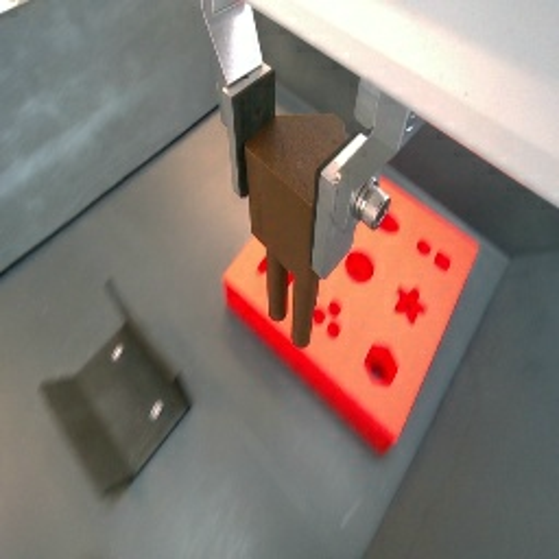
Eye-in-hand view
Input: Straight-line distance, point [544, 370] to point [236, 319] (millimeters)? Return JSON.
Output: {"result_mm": 336}
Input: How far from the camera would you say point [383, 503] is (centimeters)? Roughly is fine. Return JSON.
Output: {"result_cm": 35}
